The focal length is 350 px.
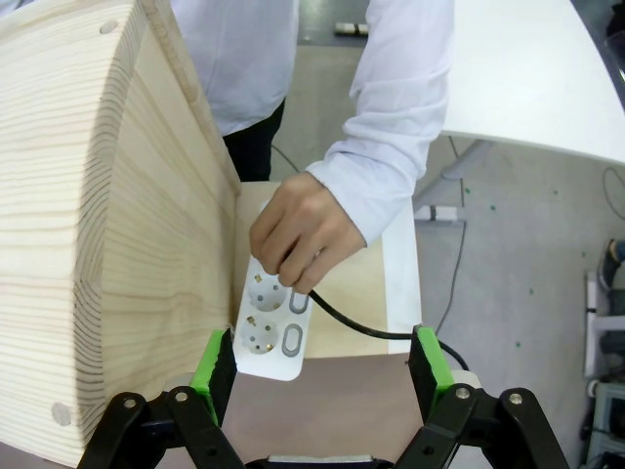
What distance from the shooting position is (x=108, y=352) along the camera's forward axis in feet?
0.348

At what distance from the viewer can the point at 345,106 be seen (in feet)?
4.721

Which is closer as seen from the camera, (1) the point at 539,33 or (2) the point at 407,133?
(2) the point at 407,133

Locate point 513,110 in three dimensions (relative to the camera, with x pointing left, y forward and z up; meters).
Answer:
(-0.341, 0.506, 0.223)

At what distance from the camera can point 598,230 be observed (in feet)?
4.702

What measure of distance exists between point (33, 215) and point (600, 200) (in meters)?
2.171

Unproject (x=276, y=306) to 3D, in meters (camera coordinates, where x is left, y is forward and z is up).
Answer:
(0.035, 0.334, -0.062)

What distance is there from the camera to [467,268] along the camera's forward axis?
1.353 metres

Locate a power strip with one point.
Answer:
(270,327)

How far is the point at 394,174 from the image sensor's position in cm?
26.7

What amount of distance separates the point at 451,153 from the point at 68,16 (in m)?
1.527

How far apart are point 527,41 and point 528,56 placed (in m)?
0.048

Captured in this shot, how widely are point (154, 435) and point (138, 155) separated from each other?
10.7 cm

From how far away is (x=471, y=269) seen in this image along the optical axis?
1.352 meters

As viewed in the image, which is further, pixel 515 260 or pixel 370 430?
pixel 515 260

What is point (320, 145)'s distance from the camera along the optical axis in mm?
1398

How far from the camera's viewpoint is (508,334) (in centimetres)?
130.8

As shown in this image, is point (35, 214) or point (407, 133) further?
point (407, 133)
